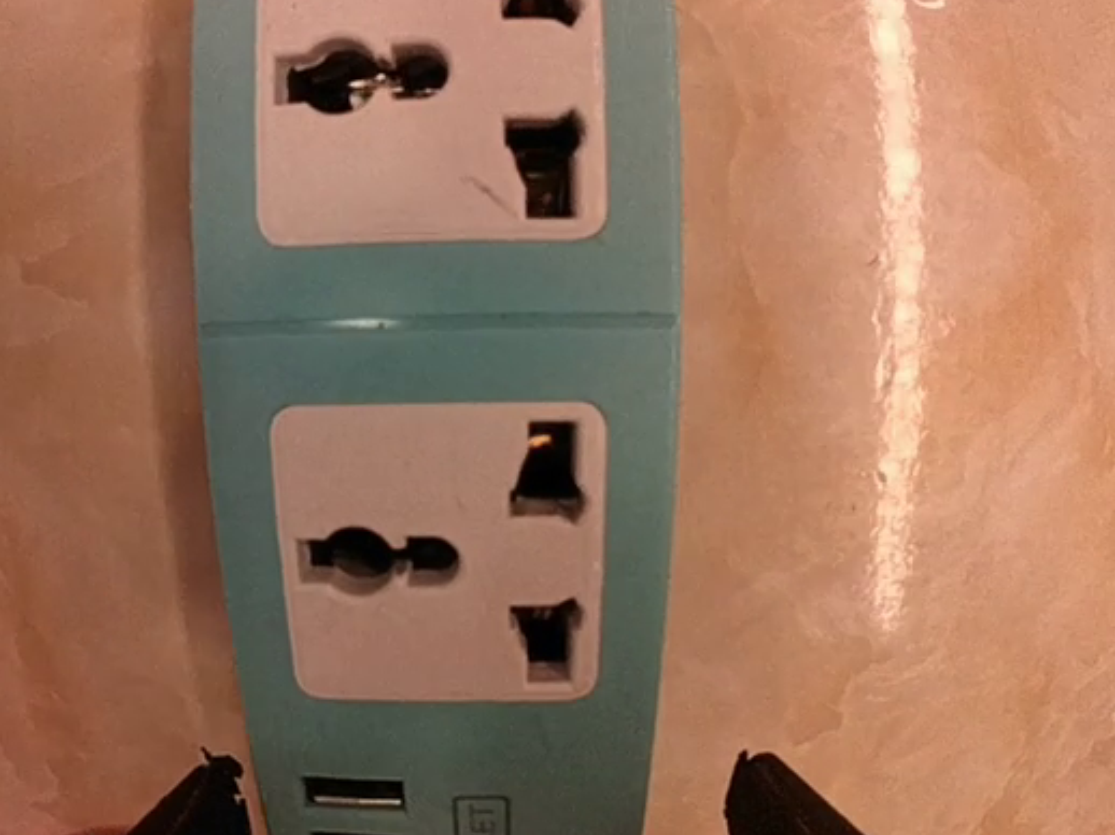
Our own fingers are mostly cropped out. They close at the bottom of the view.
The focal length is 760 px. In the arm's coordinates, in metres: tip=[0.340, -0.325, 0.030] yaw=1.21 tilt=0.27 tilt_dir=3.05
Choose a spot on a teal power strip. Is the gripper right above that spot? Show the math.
Teal power strip: at (440, 338)
Going straight down, the gripper lands at: (485, 801)
Gap right in the picture ≈ -0.002 m
Gap up in the picture ≈ 0.062 m
Picture right, in the arm's axes = (cos(yaw), sin(yaw)) = (cos(1.21), sin(1.21)) = (0.353, 0.936)
Picture up, in the arm's axes = (-sin(yaw), cos(yaw)) = (-0.936, 0.353)
Move = gap right × picture right + gap up × picture up = -0.002 × (0.353, 0.936) + 0.062 × (-0.936, 0.353) = (-0.059, 0.020) m
Target = tip + move = (0.340, -0.325) + (-0.059, 0.020) = (0.281, -0.305) m
Distance to move = √((-0.059)² + 0.020²) = 0.062 m
Lined up (within 0.02 m)? 0.062 ≥ 0.02, so no
